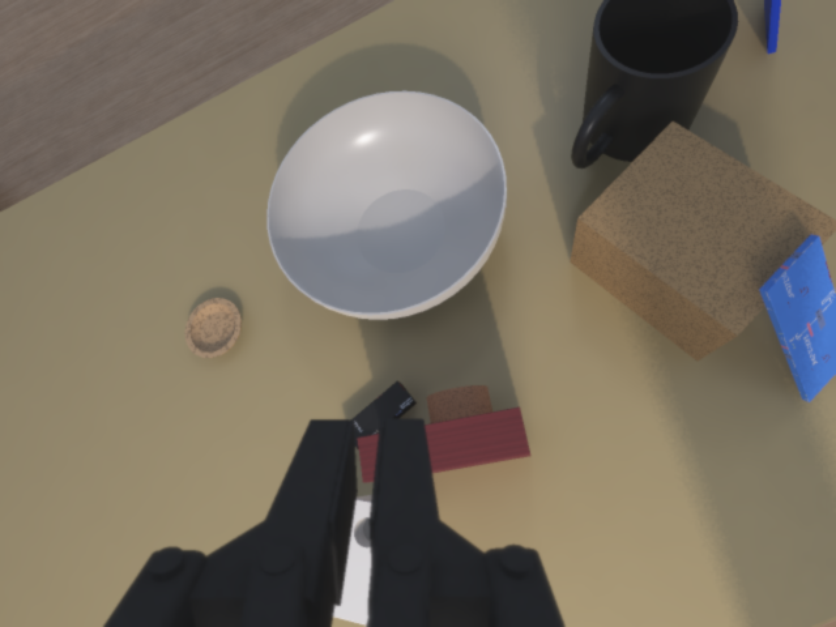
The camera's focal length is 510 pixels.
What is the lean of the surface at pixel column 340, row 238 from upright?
~65°.
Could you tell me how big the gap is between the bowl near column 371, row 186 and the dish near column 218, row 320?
~7 cm.
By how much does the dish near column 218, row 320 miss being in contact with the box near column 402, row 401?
~12 cm.
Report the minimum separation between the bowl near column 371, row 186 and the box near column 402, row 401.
~5 cm.
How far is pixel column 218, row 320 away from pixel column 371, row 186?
~17 cm.
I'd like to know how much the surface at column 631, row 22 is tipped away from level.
~89°.
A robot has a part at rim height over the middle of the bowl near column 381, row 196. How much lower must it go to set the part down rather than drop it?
~6 cm.
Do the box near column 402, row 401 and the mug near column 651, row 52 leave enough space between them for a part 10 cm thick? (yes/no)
Yes.
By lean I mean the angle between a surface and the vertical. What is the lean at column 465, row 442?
~90°.
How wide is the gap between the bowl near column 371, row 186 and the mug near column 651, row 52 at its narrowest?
~5 cm.
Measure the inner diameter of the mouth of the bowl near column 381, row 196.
~17 cm.
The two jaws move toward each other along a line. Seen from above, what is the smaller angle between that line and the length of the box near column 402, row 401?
~38°.
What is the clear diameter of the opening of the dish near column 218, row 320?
~4 cm.
